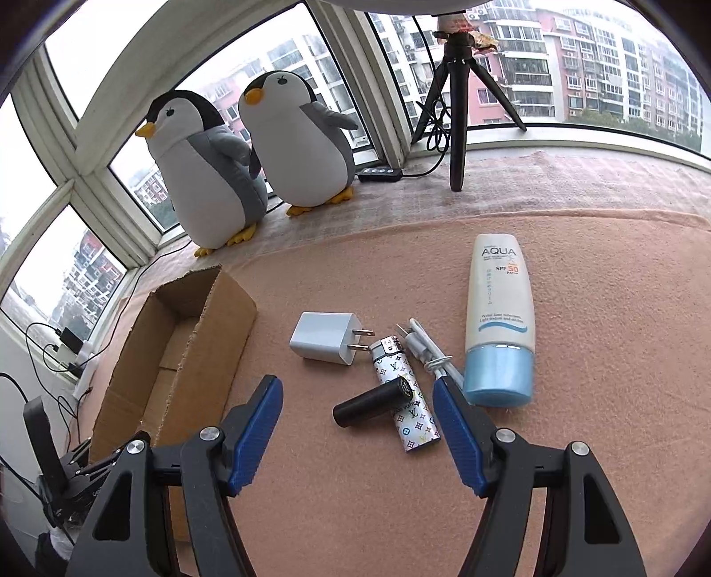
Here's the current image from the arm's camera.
**Question:** If someone looks at this photo as it is, which side, left or right, should they search for the sunscreen tube at (x=500, y=315)?
**Answer:** Right.

**Question:** Scanning the photo from top to bottom, do you reach the black cylinder at (x=373, y=404) before the black tripod at (x=458, y=102)?
**Answer:** No.

**Question:** Would sliding the sunscreen tube at (x=500, y=315) a little rightward in the image bring it nearer to the black cylinder at (x=373, y=404)?
**Answer:** No.

**Question:** Does nudging the black tripod at (x=458, y=102) toward the right edge of the picture mean closing in on the white charger at (x=327, y=337) sideways?
**Answer:** No.

